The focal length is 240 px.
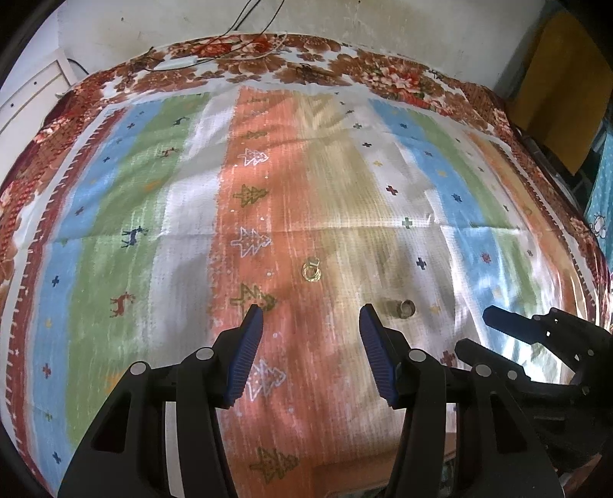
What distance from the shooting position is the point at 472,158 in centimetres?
46.6

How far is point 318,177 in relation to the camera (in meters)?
0.308

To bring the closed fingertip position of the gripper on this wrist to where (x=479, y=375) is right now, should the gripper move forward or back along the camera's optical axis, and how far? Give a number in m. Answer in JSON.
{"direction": "back", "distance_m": 0.072}

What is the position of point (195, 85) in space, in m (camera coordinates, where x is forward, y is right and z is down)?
(0.429, -0.290, -0.422)

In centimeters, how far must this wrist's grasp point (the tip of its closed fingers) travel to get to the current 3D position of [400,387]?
7.3

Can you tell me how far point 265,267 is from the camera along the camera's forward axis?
0.232 meters

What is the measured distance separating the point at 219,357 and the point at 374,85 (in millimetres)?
762

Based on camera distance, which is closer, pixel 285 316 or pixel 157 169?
pixel 285 316

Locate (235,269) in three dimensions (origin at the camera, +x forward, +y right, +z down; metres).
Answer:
(0.225, -0.075, 0.016)

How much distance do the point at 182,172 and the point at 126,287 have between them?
17.3 cm

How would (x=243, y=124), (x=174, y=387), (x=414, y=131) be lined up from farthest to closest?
(x=414, y=131) > (x=243, y=124) > (x=174, y=387)

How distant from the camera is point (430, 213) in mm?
305

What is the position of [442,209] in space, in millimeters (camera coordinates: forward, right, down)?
(316, 202, -67)

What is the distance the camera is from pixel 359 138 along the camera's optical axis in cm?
37.9

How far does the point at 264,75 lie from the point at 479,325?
0.714 metres

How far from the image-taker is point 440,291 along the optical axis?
0.247m

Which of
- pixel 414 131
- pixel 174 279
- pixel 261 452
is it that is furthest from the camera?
pixel 414 131

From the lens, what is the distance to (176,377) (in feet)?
0.219

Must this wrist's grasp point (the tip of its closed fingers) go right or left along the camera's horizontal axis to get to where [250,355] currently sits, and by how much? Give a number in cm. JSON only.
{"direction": "left", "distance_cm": 2.6}

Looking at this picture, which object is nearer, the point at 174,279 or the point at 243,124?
the point at 174,279

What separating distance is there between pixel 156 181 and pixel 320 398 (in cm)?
32.6

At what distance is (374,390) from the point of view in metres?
0.183

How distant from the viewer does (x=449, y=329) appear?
224 mm

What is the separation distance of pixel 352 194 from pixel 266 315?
0.187 metres

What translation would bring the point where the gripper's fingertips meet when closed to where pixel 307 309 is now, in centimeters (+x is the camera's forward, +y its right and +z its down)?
(8.6, -0.2, 1.8)

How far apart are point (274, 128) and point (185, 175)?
0.566 feet
